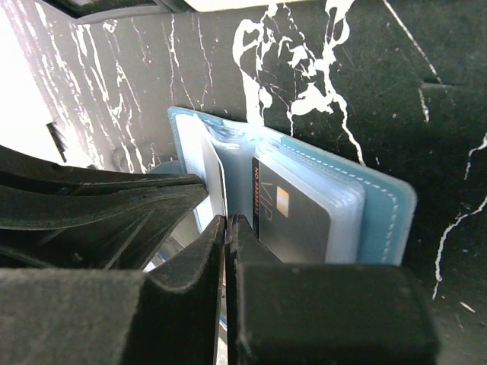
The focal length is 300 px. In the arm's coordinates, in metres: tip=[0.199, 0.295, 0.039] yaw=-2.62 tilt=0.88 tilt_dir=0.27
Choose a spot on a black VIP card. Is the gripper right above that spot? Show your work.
Black VIP card: pixel (291, 224)
Going straight down, the gripper lands at: (263, 197)
Gap right in the picture: about 0.034 m
Gap up in the picture: about 0.019 m (measured in the arm's xy plane; from this camera angle, the point appears below the landing spot)
Picture right, in the arm's axes = (cos(yaw), sin(yaw)) = (cos(-2.62), sin(-2.62)) = (-0.867, -0.498)
Picture up, in the arm's axes = (-sin(yaw), cos(yaw)) = (0.498, -0.867)
Move = gap right * picture right + gap up * picture up = 0.034 * (-0.867, -0.498) + 0.019 * (0.498, -0.867) = (-0.020, -0.033) m
Target = tip + move = (0.199, 0.295) + (-0.020, -0.033) = (0.179, 0.262) m
Distance to move = sqrt((-0.020)^2 + (-0.033)^2) = 0.039 m
Lined up (within 0.02 m)? 0.039 >= 0.02, so no
